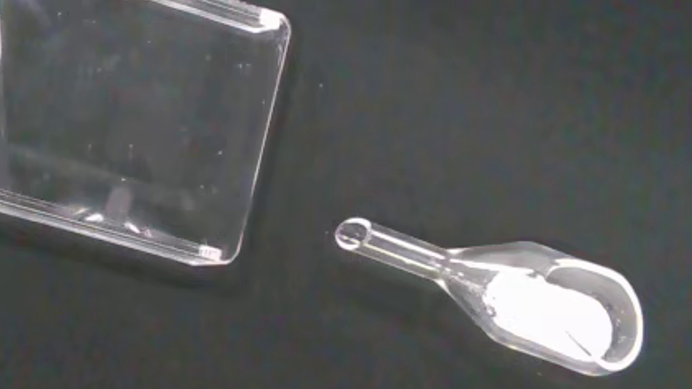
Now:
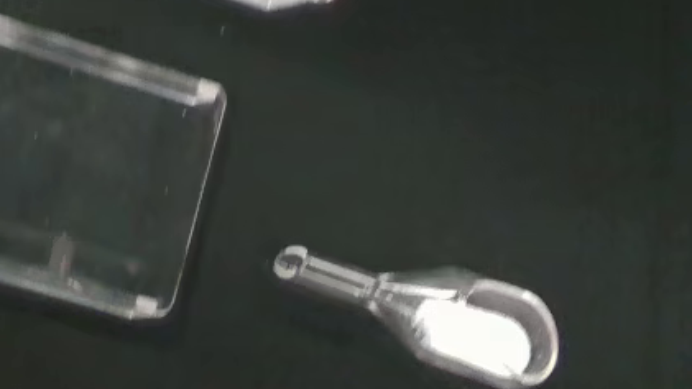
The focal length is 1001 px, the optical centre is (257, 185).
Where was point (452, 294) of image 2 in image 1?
[529, 271]
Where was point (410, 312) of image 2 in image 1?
[481, 289]
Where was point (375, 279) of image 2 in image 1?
[445, 255]
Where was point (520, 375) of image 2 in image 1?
[600, 359]
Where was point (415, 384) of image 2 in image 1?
[484, 362]
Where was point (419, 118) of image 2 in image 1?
[501, 71]
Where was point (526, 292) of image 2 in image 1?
[610, 273]
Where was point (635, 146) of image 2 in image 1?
out of view
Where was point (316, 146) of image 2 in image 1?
[387, 99]
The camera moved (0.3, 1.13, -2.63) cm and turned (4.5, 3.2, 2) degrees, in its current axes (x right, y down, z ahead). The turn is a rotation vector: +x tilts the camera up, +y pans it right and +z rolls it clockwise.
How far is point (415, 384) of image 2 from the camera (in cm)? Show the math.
In image 1: (484, 362)
Lens distortion: small
Corrected for the turn = (484, 362) rotated by (-4.5, -3.2, -2) degrees = (437, 435)
Disparity in y = 435 - 384 = 51 px
Pixels from centre = 435 - 185 = 250 px
Depth = (focal length * move down - pixels from centre * move ahead) / disparity = (1001 * 1.13 - 250 * (-2.63)) / 51 = (1131.13 - (-657.5)) / 51 = 1788.63 / 51 = 35.1 cm
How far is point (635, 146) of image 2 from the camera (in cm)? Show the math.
In image 1: out of view, so can't triangulate
Depth: about 42.7 cm
